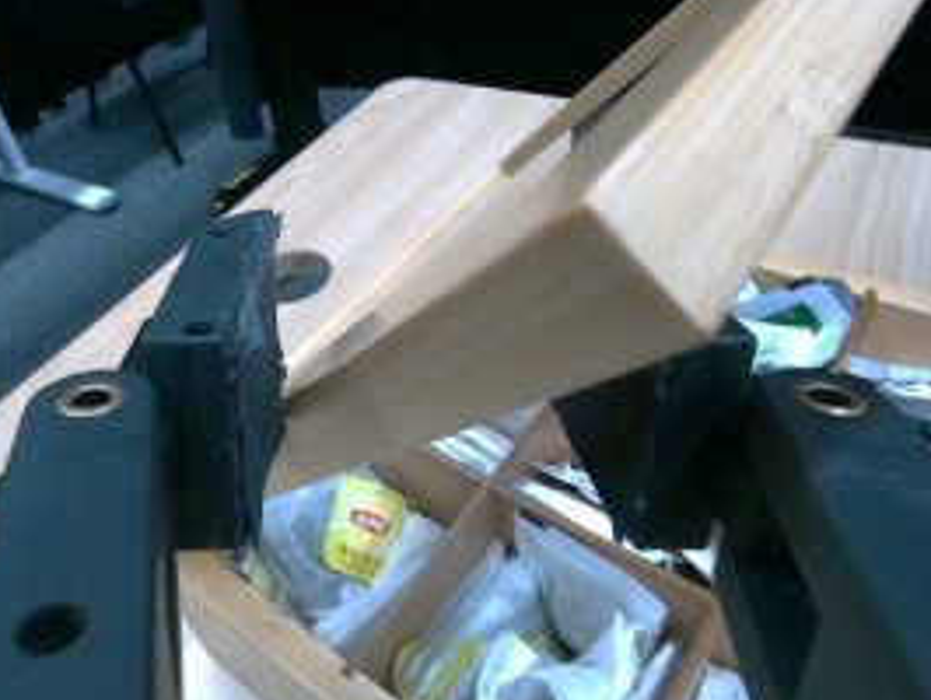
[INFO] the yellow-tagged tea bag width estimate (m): 0.023
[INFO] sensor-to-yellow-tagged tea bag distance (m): 0.257
